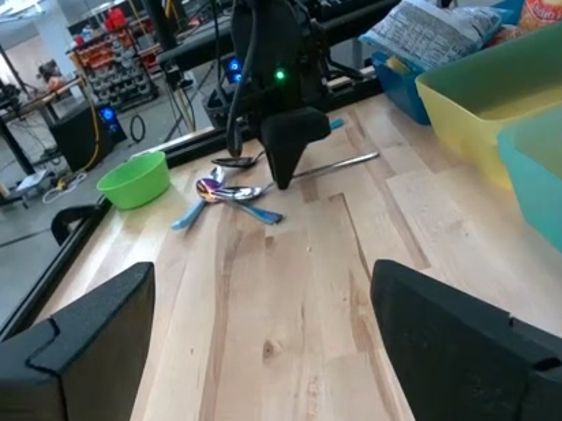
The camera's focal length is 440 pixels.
Point x=27, y=250 is how far from the camera (centimeters)? Spell it out.
Three hundred thirteen centimetres.

how far away is point x=340, y=175 from the camera in this shot
Use centimeters. Spell it out.
Fifty-four centimetres.

Can you measure point x=172, y=357 to point x=27, y=250 (centimeters)? Spell it out.
Three hundred thirty-three centimetres.

Please tell me whether point x=501, y=17 or point x=78, y=6 is farther from the camera.
Point x=78, y=6.

What's the camera depth reading for point x=229, y=344 (centimeters)? Spell it out.
Thirty-four centimetres.

How far away does point x=172, y=357 sit from the point where this was shot (centimeters)? Spell it out.
Thirty-five centimetres.

